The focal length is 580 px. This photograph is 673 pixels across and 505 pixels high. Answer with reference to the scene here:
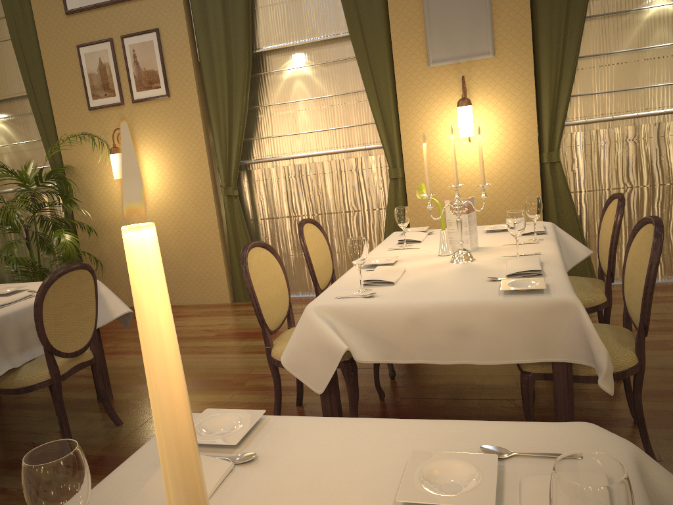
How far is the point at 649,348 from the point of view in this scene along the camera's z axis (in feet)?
11.2

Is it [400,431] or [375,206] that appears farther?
[375,206]

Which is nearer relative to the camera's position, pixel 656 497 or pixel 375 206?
pixel 656 497

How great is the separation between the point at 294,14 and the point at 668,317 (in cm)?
378

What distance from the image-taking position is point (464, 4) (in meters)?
4.53

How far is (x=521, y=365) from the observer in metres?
2.29

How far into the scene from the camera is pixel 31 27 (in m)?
5.75

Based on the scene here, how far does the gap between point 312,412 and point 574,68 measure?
10.7 feet

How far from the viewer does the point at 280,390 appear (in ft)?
9.36

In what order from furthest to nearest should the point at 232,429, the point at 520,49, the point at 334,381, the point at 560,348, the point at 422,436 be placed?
1. the point at 520,49
2. the point at 334,381
3. the point at 560,348
4. the point at 232,429
5. the point at 422,436

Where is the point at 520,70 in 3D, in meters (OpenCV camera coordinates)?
(1.43, -1.41, 4.52)

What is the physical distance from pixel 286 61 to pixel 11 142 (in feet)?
10.9

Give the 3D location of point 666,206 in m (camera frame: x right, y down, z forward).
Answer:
(2.59, -0.36, 4.58)

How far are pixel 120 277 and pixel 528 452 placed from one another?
5.57 m

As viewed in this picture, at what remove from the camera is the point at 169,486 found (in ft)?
0.98

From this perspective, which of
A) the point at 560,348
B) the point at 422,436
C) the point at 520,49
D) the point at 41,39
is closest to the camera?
the point at 422,436

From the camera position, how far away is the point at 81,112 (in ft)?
18.9

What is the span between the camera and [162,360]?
287 mm

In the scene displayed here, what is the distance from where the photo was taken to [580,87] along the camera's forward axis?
4637mm

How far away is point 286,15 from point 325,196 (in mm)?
1621

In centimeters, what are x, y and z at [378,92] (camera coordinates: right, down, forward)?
(36, -135, 490)

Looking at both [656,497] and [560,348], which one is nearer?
[656,497]

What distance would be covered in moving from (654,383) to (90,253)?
5256mm
